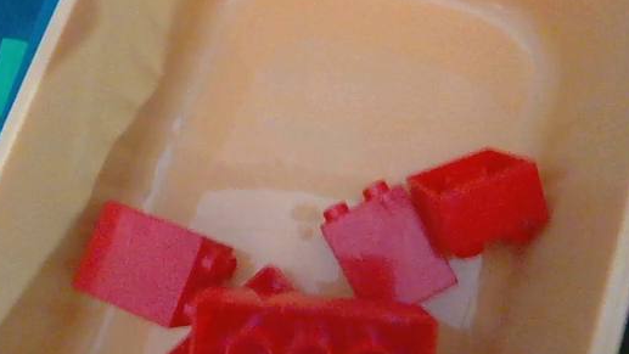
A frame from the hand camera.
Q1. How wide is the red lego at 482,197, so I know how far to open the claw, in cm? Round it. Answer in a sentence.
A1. My estimate is 4 centimeters.

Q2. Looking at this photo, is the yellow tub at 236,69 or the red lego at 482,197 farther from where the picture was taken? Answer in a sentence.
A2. That's the yellow tub.

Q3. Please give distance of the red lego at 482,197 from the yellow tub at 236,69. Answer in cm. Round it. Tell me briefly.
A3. ~11 centimeters

